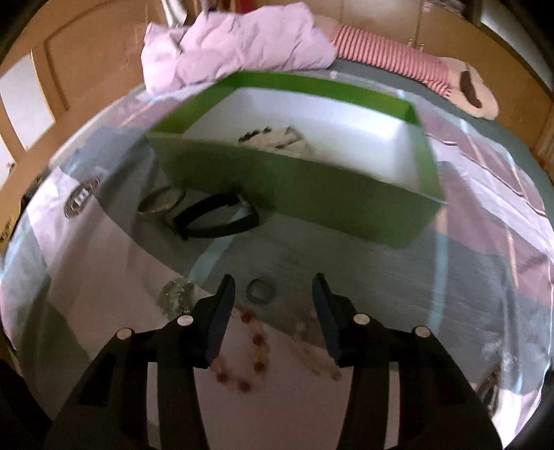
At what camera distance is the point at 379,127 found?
0.270 metres

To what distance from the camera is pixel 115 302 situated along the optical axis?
0.149 meters

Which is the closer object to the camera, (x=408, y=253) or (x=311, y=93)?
(x=408, y=253)

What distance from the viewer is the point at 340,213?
17.1cm

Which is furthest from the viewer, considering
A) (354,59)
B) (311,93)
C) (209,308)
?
(354,59)

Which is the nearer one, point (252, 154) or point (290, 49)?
point (252, 154)

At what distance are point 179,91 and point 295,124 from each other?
33.1cm

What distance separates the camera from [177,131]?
8.42 inches

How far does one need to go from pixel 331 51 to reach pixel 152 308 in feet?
2.251

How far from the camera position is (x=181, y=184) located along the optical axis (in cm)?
22.3

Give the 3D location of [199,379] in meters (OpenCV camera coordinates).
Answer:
(-0.055, 0.114, 0.120)

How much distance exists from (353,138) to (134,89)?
615mm

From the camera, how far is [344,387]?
4.56 inches

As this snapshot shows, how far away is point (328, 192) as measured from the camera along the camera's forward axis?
0.157 metres

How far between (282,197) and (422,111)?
45.8 centimetres

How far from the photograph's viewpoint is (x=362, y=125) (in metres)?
0.278

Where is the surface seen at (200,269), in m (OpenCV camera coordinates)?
(-0.062, 0.037, 0.172)

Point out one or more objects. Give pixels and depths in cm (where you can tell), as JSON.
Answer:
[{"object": "box", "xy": [294, 193], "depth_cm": 17.2}, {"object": "black oval band", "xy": [215, 216]}, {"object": "small dark ring", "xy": [260, 290]}]
